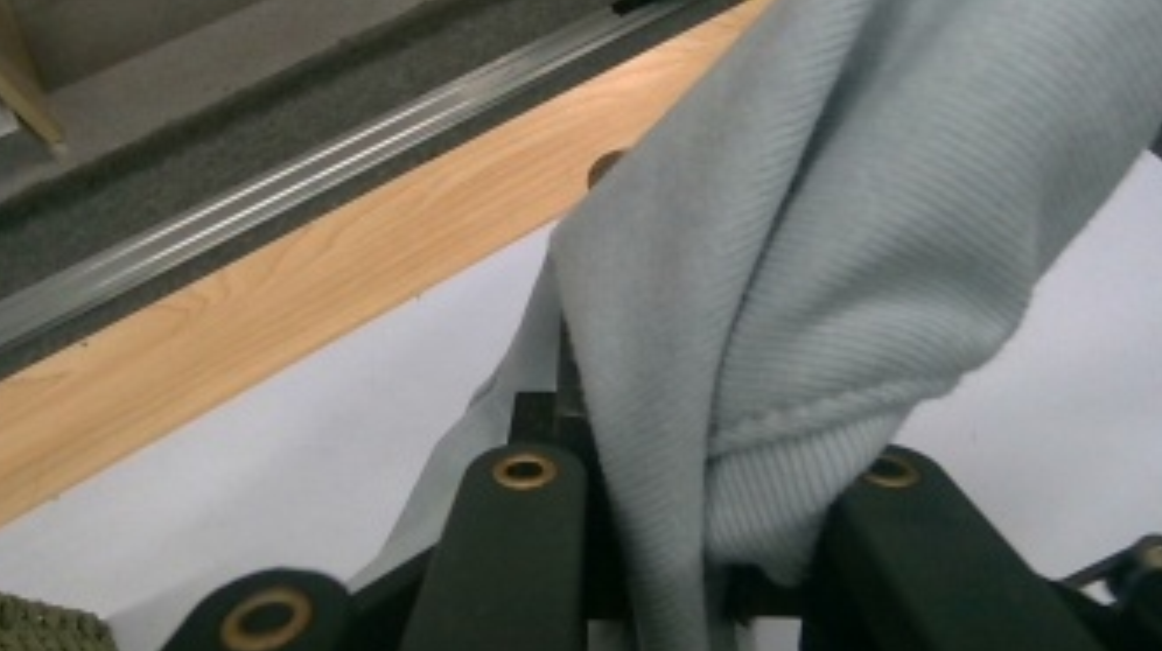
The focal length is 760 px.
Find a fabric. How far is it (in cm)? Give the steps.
Position in the image: (806, 250)
Opposite edges: (672, 111), (995, 352)
Span in pixels = √((995 − 672)² + (352 − 111)²) = 403 px
Actual span ≈ 3.9 cm
Distance from the camera = focal length × actual span ÷ span in pixels = 760 × 3.9 ÷ 403 = 7.4 cm
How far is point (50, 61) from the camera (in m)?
1.40
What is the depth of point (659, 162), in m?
0.08
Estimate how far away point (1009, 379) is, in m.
0.37
